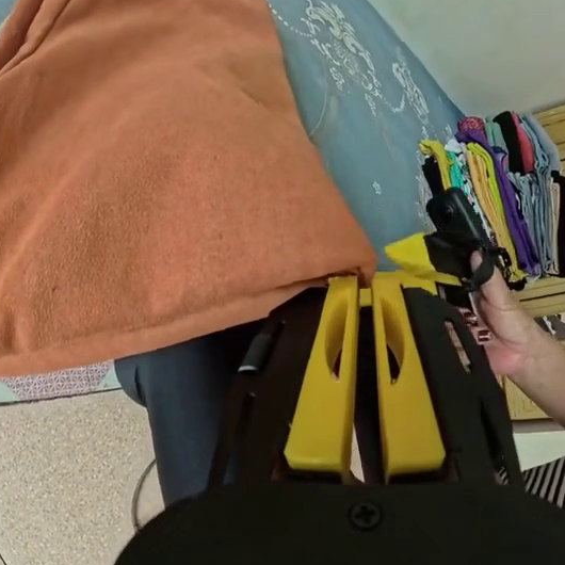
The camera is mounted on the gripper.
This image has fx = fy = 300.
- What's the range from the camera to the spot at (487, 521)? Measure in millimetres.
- 35 millimetres
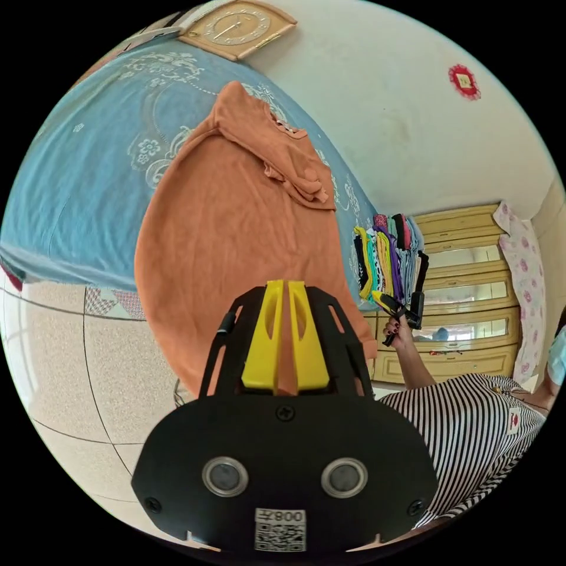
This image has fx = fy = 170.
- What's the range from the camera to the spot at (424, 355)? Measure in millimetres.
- 1350 millimetres
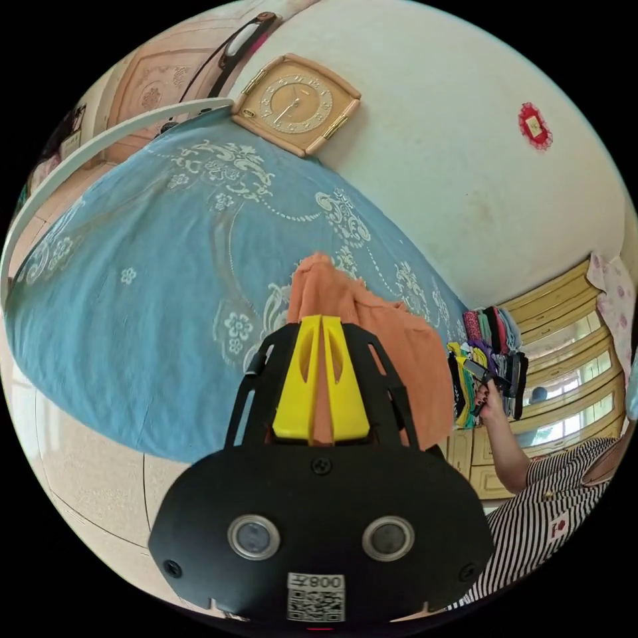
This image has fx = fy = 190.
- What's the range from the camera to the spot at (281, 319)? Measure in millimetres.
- 325 millimetres
